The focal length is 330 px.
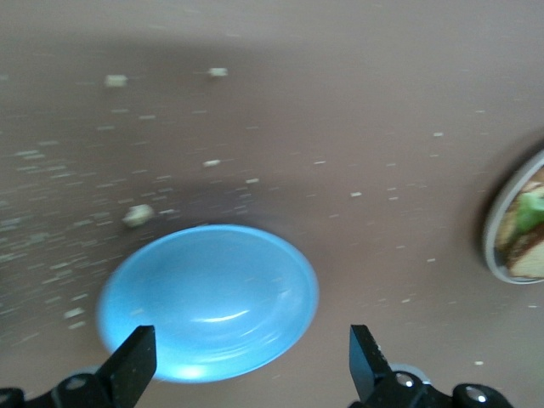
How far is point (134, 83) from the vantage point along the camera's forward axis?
23.1cm

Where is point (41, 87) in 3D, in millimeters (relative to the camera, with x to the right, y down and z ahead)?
(-157, -81, 219)

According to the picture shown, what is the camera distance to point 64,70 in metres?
0.218

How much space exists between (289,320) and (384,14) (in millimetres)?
301

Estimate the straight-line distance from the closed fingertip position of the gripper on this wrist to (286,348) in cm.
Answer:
21.7

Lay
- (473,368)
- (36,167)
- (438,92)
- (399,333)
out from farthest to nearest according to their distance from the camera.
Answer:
(473,368)
(399,333)
(438,92)
(36,167)

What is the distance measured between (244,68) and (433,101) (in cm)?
17.1

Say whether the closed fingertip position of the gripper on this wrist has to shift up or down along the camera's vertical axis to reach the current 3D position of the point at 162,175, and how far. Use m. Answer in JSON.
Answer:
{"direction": "up", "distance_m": 0.088}

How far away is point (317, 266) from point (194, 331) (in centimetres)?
14.9

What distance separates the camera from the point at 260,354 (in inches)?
14.55

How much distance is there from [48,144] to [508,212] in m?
0.424

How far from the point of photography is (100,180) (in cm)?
25.8

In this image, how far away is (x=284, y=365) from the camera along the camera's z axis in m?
0.422

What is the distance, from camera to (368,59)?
0.260 meters

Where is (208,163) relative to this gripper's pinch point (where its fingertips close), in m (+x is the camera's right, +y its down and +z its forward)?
(-0.044, -0.098, 0.106)

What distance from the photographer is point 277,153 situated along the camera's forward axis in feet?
0.921

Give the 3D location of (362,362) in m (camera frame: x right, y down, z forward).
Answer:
(0.033, 0.059, 0.125)

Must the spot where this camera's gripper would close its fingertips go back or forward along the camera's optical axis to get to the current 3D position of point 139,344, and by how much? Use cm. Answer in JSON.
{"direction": "back", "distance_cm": 3.1}

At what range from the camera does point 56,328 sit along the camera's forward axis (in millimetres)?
315

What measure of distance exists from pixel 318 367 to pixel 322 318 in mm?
94

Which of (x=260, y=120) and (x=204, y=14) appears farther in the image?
(x=260, y=120)

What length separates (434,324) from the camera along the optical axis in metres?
0.452

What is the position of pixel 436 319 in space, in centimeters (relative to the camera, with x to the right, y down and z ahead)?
(22.1, 15.2, 44.7)

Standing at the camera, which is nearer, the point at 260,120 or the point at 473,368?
the point at 260,120

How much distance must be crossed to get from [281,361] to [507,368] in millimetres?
427

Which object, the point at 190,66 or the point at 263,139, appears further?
the point at 263,139

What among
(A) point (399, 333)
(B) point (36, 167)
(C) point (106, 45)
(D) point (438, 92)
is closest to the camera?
(C) point (106, 45)
